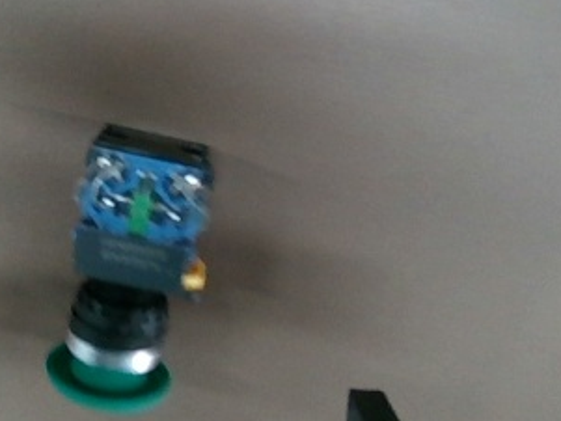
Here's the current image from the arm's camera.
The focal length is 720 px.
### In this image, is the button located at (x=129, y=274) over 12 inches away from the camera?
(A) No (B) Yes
A

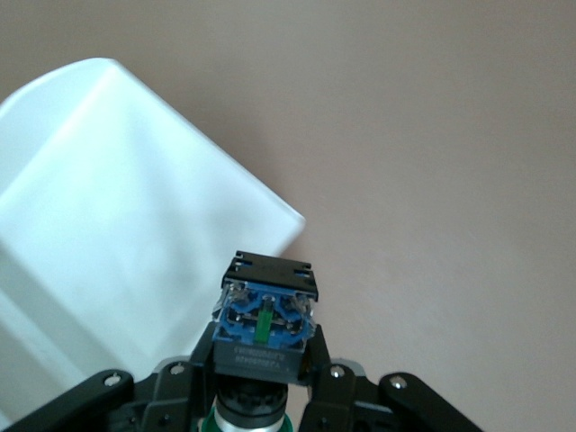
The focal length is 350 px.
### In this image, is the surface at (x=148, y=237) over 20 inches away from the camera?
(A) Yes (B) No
B

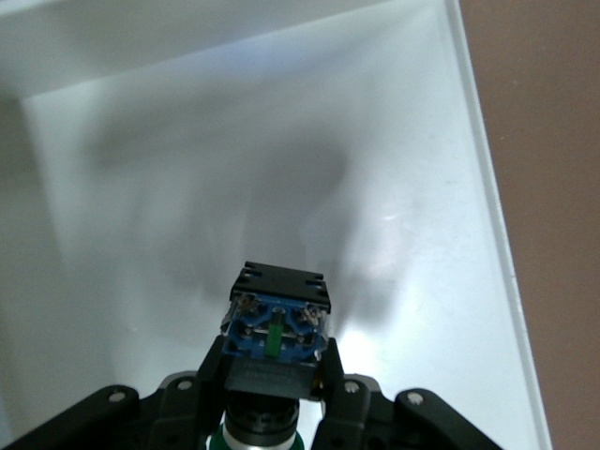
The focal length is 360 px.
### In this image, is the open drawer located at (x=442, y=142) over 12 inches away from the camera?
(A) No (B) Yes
A

